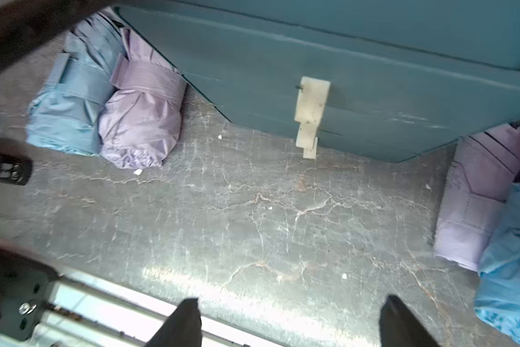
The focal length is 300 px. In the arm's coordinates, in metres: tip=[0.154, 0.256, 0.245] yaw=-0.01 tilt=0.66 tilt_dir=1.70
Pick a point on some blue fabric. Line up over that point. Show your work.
Blue fabric: at (64, 109)
Spot straight below the gripper: (311, 239)
Gap right in the picture ≈ -0.225 m
Gap up in the picture ≈ 0.111 m
Picture right, in the arm's axes = (cos(yaw), sin(yaw)) = (cos(-0.01), sin(-0.01)) = (1.000, -0.010)
Picture up, in the arm's axes = (-sin(yaw), cos(yaw)) = (0.010, 1.000)
Move = gap right × picture right + gap up × picture up = -0.225 × (1.000, -0.010) + 0.111 × (0.010, 1.000) = (-0.224, 0.113) m
Target = tip + move = (0.154, 0.256) + (-0.224, 0.113) = (-0.070, 0.369) m
Distance to move = √((-0.224)² + 0.113²) = 0.251 m
Lined up before moving (within 0.02 m)? 0.251 ≥ 0.02, so no
